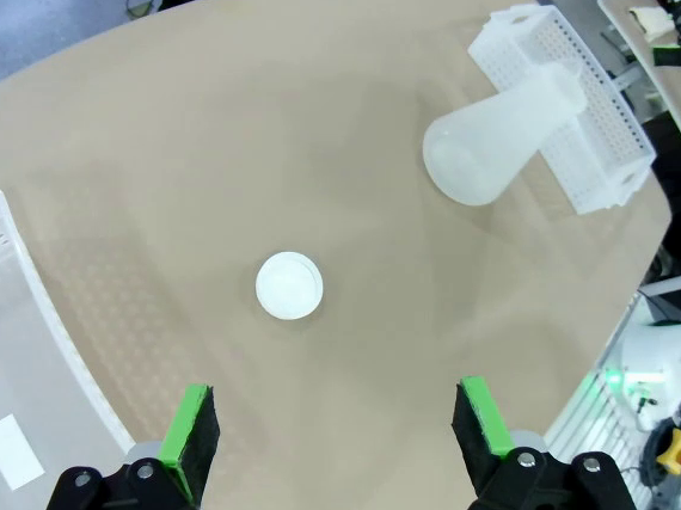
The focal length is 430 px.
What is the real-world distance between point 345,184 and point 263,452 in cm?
24.1

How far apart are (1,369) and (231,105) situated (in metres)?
0.294

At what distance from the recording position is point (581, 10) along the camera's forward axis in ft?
9.167

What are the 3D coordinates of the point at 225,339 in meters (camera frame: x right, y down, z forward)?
(-0.087, 0.064, 0.315)

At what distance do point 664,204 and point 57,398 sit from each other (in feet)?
3.077

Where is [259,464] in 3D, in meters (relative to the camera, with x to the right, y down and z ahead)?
(-0.061, 0.159, 0.298)

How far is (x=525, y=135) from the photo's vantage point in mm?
346

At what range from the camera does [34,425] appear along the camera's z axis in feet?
0.778

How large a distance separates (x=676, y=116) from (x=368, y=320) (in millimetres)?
1534

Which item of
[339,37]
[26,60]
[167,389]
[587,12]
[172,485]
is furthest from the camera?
[587,12]

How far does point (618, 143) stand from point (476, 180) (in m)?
0.373

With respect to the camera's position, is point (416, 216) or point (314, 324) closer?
point (314, 324)

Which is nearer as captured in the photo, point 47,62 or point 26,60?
point 47,62

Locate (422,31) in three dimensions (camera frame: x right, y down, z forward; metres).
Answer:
(0.106, -0.289, 0.502)

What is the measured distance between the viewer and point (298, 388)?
1.070ft

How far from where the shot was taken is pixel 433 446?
35.7cm

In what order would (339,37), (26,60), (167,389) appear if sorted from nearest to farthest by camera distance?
(167,389)
(339,37)
(26,60)

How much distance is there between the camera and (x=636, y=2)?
1.333 meters

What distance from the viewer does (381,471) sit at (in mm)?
333

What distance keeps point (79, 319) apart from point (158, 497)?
0.244m

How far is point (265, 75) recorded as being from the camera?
0.392 m

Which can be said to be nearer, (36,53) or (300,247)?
(300,247)

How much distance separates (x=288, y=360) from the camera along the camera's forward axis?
1.082ft
